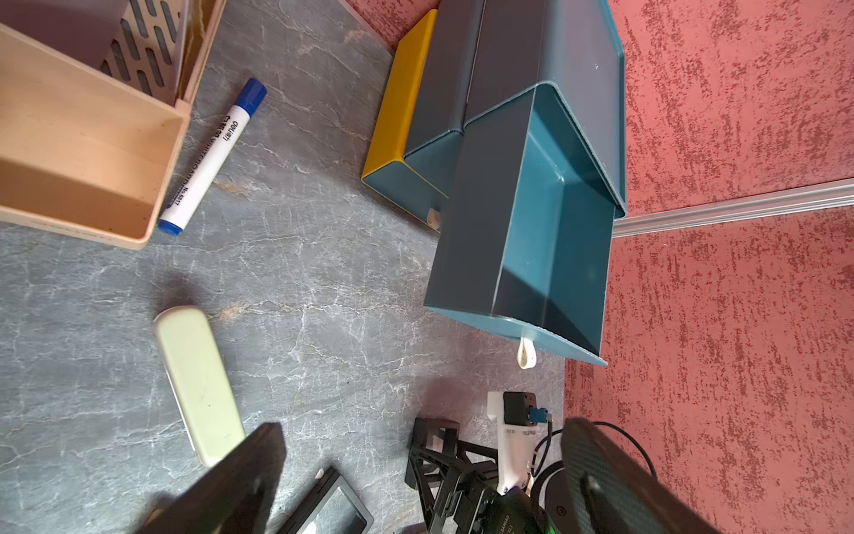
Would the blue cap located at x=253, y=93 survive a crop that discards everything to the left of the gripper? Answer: no
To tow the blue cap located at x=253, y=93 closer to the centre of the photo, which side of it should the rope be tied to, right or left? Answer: right
